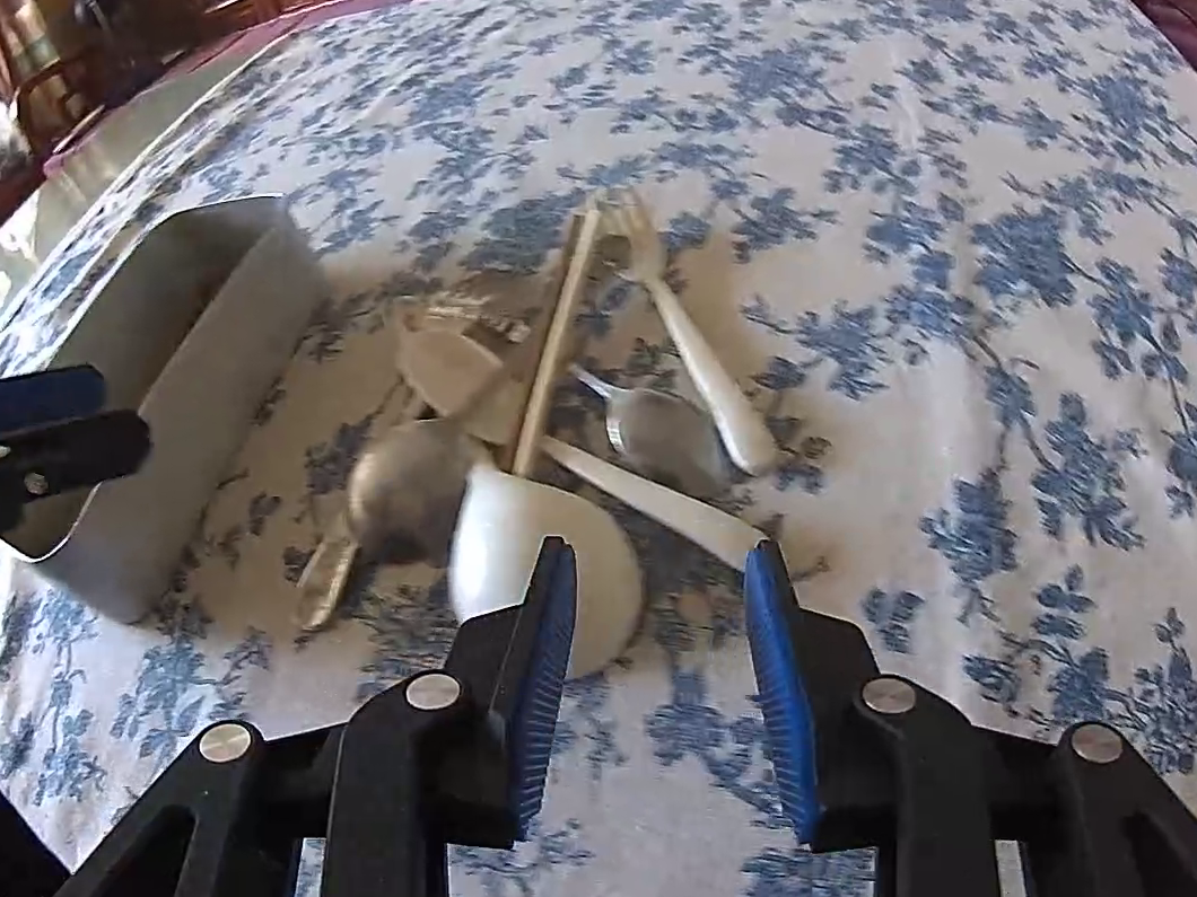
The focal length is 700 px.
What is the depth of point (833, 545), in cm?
20.0
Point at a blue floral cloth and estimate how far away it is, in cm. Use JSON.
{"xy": [1100, 457], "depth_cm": 19.9}
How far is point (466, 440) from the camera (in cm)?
23.4
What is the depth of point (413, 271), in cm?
32.1
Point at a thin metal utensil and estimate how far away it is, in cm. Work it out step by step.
Pixel: (661, 431)
Endpoints: (632, 467), (662, 392)
Size in pixels = √((662 − 632)² + (467 − 392)²) = 81 px
True size ≈ 2.8 cm
Distance = focal length × true size ÷ size in pixels = 700 × 2.8 ÷ 81 = 24.2 cm
